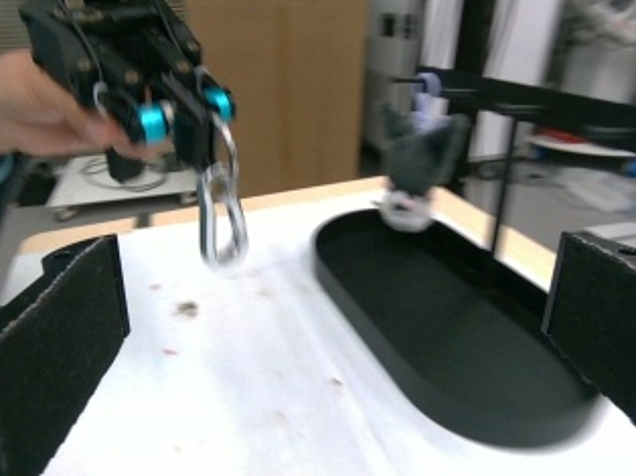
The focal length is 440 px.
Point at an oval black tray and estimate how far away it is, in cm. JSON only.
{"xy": [444, 319], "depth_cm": 38.3}
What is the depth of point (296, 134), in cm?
206.4
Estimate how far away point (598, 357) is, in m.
0.081
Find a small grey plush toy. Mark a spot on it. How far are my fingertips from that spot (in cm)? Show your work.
Where the fingertips would meet: at (321, 266), depth ≈ 11.2 cm
Small grey plush toy: at (426, 136), depth ≈ 41.6 cm
Ahead = object depth - fingertip depth = 41.6 - 11.2 = 30.4 cm
Right of the fingertips ≈ 12.4 cm
Down from the fingertips ≈ -10.0 cm
Straight-line distance = sqrt(ahead^2 + right^2 + down^2) = sqrt(30.4^2 + 12.4^2 + (-10.0)^2) = 34.3 cm
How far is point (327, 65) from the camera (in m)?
1.967
